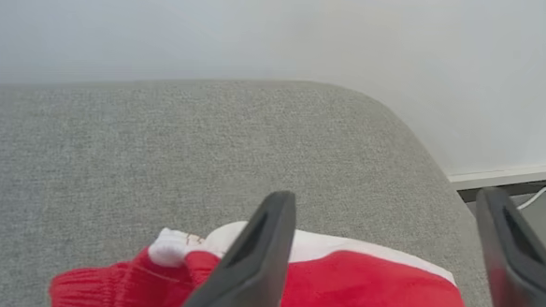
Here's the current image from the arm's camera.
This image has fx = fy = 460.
<question>depth check: pixel (75,64) beyond pixel (324,168)? Return a boolean.</question>
<answer>True</answer>
<question>How far is pixel (374,3) away from pixel (346,24)? No need to be exact. Reply in plain English.</question>
<answer>The Euclidean distance from pixel (374,3) to pixel (346,24) measures 36 millimetres.</answer>
<question>pixel (220,201) further from lens than pixel (272,155)
Return a boolean.</question>
<answer>False</answer>
<question>What distance separates pixel (351,35) from the camera? No need to be exact. Reply in plain English.</question>
<answer>The z-distance from the camera to pixel (351,35) is 493 millimetres.</answer>
<question>distance camera pixel (374,3)
No need to be exact. Reply in plain English.</question>
<answer>The camera's distance to pixel (374,3) comes out to 475 millimetres.</answer>
<question>Is pixel (346,24) nearer than 870 millimetres to the camera or not? Return a boolean.</question>
<answer>True</answer>
